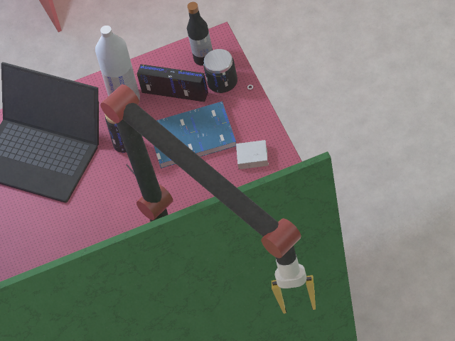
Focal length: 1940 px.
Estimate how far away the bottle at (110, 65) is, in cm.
544.5
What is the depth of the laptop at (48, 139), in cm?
542.6
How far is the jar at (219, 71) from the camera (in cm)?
559.4
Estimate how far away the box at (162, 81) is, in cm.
551.5
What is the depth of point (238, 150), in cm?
538.8
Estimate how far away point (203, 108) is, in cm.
549.7
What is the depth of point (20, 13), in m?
7.042
